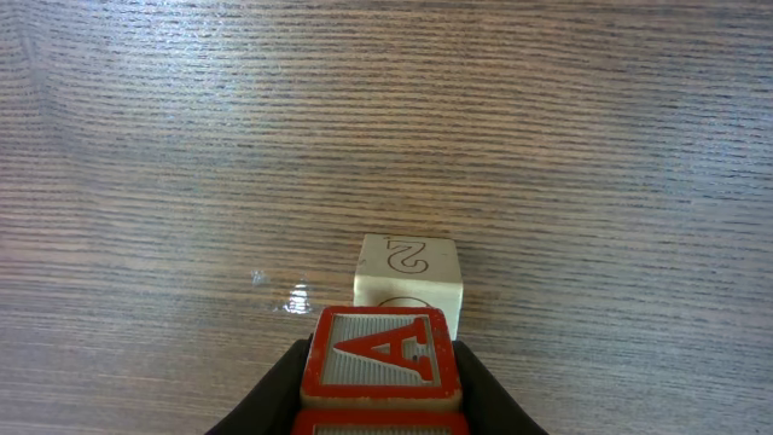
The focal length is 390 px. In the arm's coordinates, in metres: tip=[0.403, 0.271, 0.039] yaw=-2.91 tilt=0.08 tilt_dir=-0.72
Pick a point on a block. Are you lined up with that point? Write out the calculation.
Block: pixel (408, 273)
Going straight down, the gripper lands at: (389, 266)
Offset right in the picture ≈ 0.007 m
Offset up in the picture ≈ 0.012 m
Picture right, in the arm's axes = (cos(yaw), sin(yaw)) = (cos(-2.91), sin(-2.91)) = (-0.973, -0.230)
Picture up, in the arm's axes = (-sin(yaw), cos(yaw)) = (0.230, -0.973)
Move = offset right × picture right + offset up × picture up = 0.007 × (-0.973, -0.230) + 0.012 × (0.230, -0.973) = (-0.004, -0.013) m
Goal = tip + move = (0.403, 0.271) + (-0.004, -0.013) = (0.399, 0.258) m
Length of the move = √((-0.004)² + (-0.013)²) = 0.014 m
Lined up (within 0.02 m)? 0.014 < 0.02, so yes
